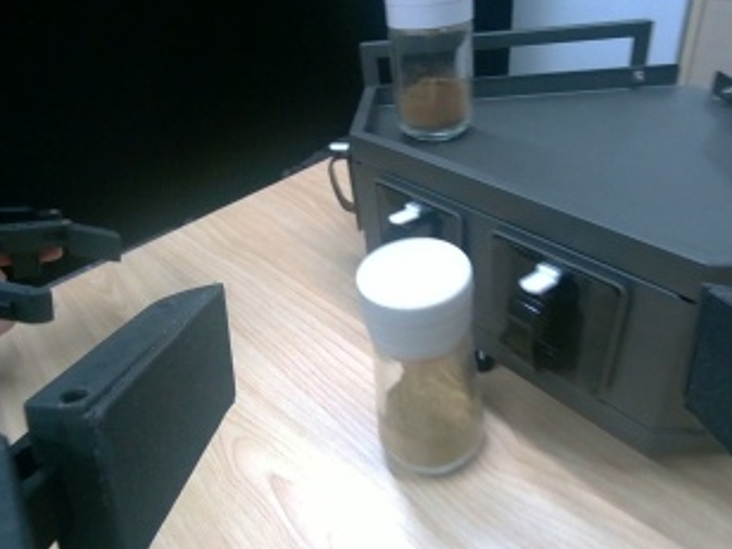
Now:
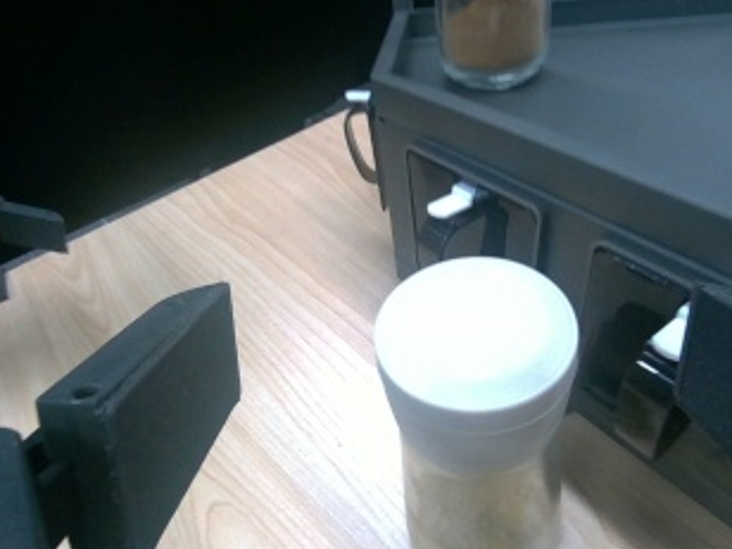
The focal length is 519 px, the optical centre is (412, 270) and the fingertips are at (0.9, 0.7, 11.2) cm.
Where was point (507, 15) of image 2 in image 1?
[441, 92]
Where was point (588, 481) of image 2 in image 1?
[505, 407]
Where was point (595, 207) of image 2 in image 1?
[493, 212]
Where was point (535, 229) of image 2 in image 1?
[458, 228]
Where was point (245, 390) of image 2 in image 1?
[257, 366]
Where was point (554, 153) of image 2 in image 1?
[473, 175]
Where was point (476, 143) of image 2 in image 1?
[422, 176]
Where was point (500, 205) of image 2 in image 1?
[439, 217]
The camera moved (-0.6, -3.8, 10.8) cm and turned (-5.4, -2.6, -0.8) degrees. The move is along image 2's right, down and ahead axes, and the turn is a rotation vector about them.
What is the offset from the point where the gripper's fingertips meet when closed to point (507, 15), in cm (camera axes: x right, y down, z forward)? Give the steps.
In image 1: (441, 92)
Lens distortion: small
Without the rotation = (441, 92) rotated by (5.4, 2.6, 0.8) degrees = (469, 35)
Disparity in x = 469 - 507 = -38 px
Pixels from centre = 469 - 412 = 57 px
Depth = (focal length * move right - pixels from centre * move ahead) / disparity = (519 * (-0.6) - 57 * 10.8) / (-38) = (-311.4 - 615.6) / (-38) = -927 / (-38) = 24.4 cm
Right of the camera = (x - centre x) * depth / focal length = (507 - 412) * 24.4 / 519 = 4.5 cm
Down from the camera = (y - centre y) * depth / focal length = (15 - 270) * 24.4 / 519 = -12.0 cm
From the fingertips = (right, down, depth) - fingertips = (4.5, -12.0, 24.4) - (0.9, 0.7, 11.2) = (3.6, -12.7, 13.2) cm
Between the fingers? no
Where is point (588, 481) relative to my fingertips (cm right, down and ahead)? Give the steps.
In image 1: (505, 407)
Lens distortion: small
Without the rotation = (505, 407) rotated by (5.4, 2.6, 0.8) degrees = (526, 358)
Disparity in y = 358 - 481 = -123 px
Pixels from centre = 358 - 270 = 88 px
Depth = (focal length * move down - pixels from centre * move ahead) / disparity = (519 * (-3.8) - 88 * 10.8) / (-123) = (-1972.2 - 950.4) / (-123) = -2922.6 / (-123) = 23.8 cm
Right of the camera = (x - centre x) * depth / focal length = (588 - 412) * 23.8 / 519 = 8.1 cm
Down from the camera = (y - centre y) * depth / focal length = (481 - 270) * 23.8 / 519 = 9.7 cm
From the fingertips = (right, down, depth) - fingertips = (8.1, 9.7, 23.8) - (0.9, 0.7, 11.2) = (7.2, 9.0, 12.6) cm
Between the fingers? no
